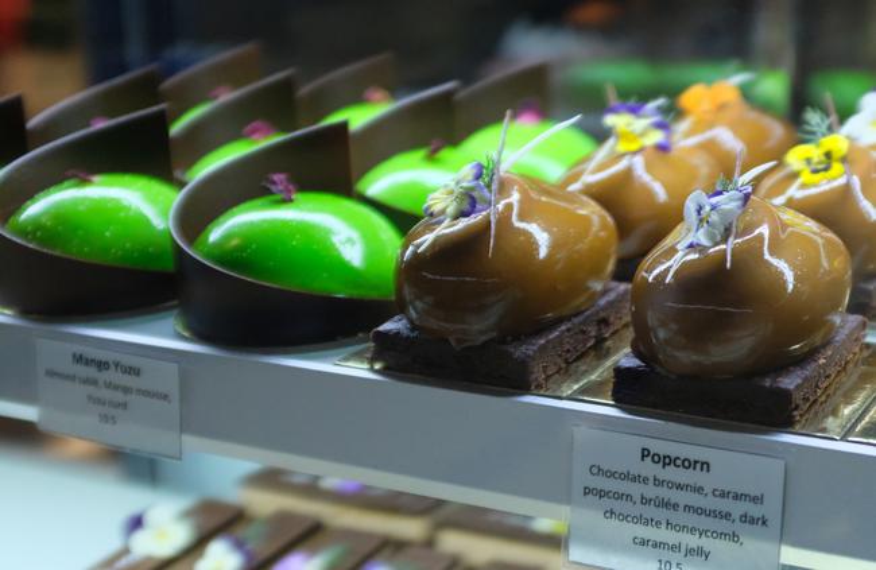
### Length of the chocolate brownie base at pixel 503,355? A rough figure will do.
75 mm.

### Can you estimate how wide the caramel mousse dessert at pixel 502,280 actually is? A rough figure will do.
64 mm.

### From the image, estimate how long the green glazed mousse cake at pixel 305,243 really is. A rough figure will do.
61 mm.

### For the dark chocolate curved shard at pixel 252,298, is its width over 50 mm?
Yes.

